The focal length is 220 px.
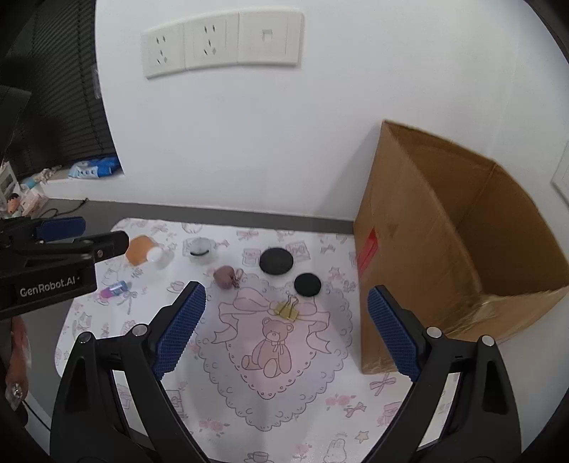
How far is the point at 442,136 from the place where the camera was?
0.942 ft

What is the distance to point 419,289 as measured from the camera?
0.154 m

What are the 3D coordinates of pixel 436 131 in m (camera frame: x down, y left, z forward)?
(-0.159, -0.256, 0.284)

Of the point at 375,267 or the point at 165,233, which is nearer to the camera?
the point at 375,267

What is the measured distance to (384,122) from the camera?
0.912 ft

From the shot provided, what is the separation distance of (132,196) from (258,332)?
17.20 inches

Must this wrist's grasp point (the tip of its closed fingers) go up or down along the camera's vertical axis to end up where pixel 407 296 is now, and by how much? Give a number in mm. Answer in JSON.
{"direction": "down", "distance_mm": 29}

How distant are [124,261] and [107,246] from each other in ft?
0.993

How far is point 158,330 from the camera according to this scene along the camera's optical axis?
67mm

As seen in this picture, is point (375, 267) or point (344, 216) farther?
point (344, 216)

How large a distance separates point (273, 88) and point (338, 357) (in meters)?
0.388

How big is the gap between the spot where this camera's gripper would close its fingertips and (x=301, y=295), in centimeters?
20.6

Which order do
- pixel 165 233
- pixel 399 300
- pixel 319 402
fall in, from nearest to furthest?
pixel 399 300
pixel 319 402
pixel 165 233

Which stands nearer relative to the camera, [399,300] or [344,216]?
[399,300]

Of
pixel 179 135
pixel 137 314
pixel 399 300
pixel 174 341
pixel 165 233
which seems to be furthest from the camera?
pixel 165 233

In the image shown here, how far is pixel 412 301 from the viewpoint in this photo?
16.0 centimetres

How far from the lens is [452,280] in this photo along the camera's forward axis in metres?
0.112

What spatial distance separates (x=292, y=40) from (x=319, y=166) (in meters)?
0.216

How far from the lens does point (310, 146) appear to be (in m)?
0.340

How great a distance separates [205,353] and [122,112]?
0.441 metres

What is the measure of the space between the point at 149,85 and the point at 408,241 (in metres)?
0.434

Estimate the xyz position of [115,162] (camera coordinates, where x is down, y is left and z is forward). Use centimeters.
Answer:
(-14.9, 40.6, 38.9)

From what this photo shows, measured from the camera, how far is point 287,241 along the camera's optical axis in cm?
39.7

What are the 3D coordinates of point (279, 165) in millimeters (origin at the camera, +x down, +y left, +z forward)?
(-103, 12, 371)

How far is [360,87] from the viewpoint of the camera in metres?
0.259

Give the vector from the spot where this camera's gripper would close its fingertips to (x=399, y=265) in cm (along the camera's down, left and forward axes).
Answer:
(0.4, -11.5, 7.1)

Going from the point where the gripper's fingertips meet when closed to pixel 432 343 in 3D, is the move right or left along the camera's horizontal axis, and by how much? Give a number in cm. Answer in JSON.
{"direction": "right", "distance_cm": 5.5}
